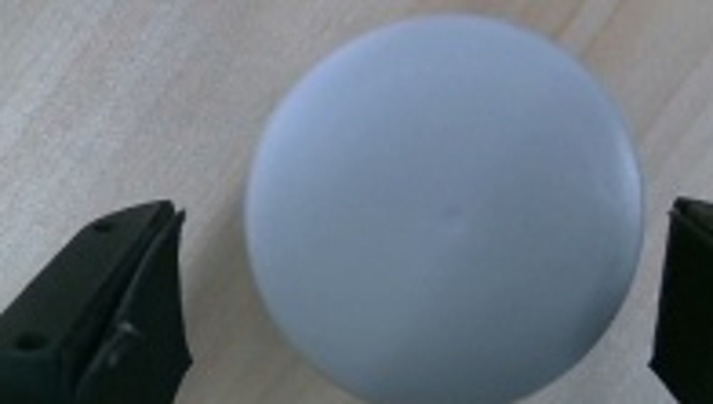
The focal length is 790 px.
From the camera, how far is the pale grey ball seen at [445, 212]? Use cm. Use a full sentence.

In camera coordinates, the pale grey ball seen at [445, 212] has a depth of 8.2 cm.

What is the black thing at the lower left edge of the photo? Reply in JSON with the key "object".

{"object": "gripper finger"}

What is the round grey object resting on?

A light wood-grain surface

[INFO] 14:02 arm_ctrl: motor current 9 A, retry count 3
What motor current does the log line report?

The log line reports a motor current of 9 A.

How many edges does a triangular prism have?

Nine edges

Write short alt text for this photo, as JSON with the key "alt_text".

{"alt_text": "A smooth, round, pale grey object seen up close between two black gripper fingers, with light wood grain behind it."}

